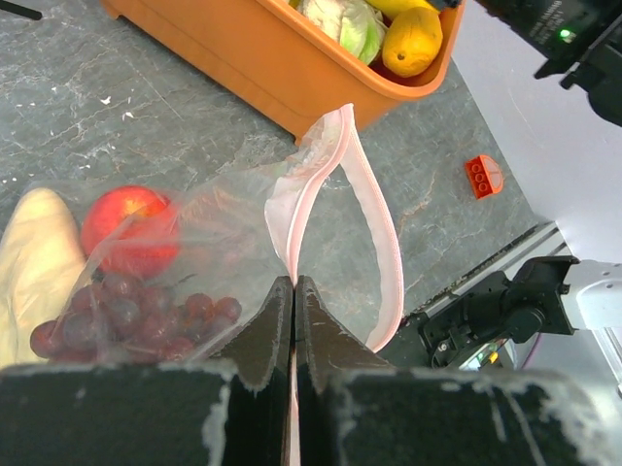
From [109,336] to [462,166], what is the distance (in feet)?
1.90

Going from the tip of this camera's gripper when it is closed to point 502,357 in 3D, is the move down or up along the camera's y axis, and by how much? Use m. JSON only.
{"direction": "down", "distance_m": 0.157}

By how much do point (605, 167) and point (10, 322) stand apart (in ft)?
2.61

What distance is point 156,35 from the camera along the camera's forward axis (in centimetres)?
43.4

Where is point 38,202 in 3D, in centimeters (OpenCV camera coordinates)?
(-21.4, -2.4, 32.1)

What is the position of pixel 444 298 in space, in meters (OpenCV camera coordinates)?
(0.180, 0.089, 0.572)

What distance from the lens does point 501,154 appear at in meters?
0.75

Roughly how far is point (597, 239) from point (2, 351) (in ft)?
2.71

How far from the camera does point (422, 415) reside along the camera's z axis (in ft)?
0.10

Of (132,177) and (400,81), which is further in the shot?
(400,81)

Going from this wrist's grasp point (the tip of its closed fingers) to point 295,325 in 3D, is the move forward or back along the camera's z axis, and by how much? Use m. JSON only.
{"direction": "back", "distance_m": 0.044}

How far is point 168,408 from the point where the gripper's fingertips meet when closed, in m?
0.12

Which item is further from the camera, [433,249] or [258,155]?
[433,249]

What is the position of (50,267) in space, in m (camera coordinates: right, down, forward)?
(-0.188, 0.025, 0.295)

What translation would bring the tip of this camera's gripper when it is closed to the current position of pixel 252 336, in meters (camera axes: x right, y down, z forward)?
(-0.007, 0.004, -0.057)

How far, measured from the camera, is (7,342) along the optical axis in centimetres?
28.4

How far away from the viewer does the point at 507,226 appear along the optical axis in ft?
2.28

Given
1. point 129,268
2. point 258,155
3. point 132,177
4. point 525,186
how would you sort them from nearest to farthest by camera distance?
1. point 129,268
2. point 132,177
3. point 258,155
4. point 525,186

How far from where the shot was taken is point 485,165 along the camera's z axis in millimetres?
659

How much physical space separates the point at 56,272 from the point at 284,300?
249mm

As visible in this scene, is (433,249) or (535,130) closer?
(433,249)

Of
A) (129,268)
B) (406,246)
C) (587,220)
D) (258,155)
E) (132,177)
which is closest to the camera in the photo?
(129,268)

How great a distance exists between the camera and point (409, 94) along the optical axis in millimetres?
387

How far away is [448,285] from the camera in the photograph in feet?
1.92

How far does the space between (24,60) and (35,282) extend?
0.769 ft

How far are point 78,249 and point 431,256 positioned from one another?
0.44 meters

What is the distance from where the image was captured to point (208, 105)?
473 millimetres
